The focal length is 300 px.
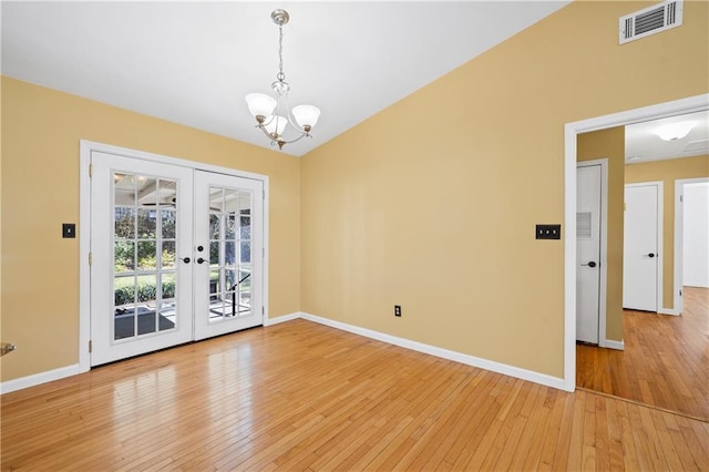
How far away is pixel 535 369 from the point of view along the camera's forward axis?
2539 mm

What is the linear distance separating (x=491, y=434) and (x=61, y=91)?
171 inches

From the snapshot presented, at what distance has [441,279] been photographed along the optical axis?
3109 mm

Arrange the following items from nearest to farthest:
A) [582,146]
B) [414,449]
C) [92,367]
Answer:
[414,449] < [92,367] < [582,146]

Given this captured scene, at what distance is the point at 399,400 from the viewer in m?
2.28

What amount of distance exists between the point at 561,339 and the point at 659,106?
6.01 ft

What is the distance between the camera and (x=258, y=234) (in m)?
4.10

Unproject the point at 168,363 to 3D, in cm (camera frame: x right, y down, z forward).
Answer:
(-182, 126, 292)

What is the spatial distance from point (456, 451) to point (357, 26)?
9.92 ft

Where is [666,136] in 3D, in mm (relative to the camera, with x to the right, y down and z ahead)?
(3558, -1131, 3395)

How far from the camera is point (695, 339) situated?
3486 millimetres

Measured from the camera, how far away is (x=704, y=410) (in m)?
2.08

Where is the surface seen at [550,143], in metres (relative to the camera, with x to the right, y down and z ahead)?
(1.63, -0.77, 2.48)

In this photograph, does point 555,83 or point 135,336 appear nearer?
point 555,83

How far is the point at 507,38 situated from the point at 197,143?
3.39 metres

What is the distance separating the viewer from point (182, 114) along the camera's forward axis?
125 inches

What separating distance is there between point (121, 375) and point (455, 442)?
2.86m

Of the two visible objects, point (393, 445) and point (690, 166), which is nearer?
point (393, 445)

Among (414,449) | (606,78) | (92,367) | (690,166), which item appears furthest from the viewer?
(690,166)

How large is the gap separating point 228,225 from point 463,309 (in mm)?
2958

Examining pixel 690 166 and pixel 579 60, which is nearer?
pixel 579 60

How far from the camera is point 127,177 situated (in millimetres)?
3018

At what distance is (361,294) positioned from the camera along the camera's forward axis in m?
3.83
